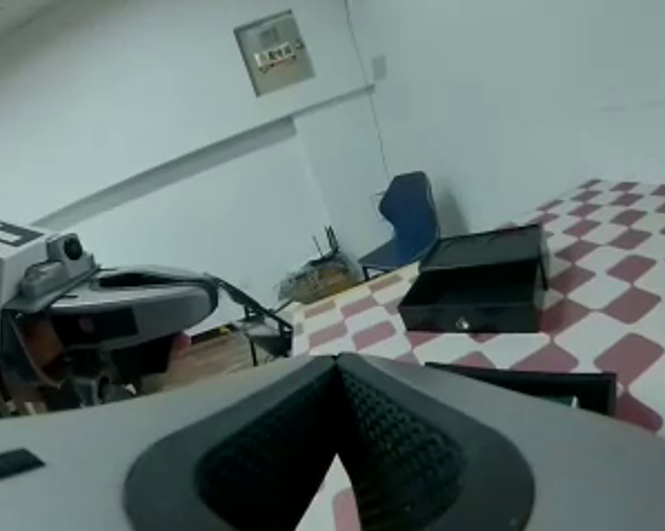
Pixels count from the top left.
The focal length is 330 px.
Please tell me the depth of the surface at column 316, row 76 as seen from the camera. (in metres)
2.225 m
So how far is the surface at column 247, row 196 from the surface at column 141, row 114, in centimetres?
103.8 cm
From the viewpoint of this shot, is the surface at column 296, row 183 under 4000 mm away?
Yes
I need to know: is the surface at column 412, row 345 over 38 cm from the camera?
Yes
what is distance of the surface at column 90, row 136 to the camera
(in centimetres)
214.5 cm
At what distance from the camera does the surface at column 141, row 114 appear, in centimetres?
214.6 cm
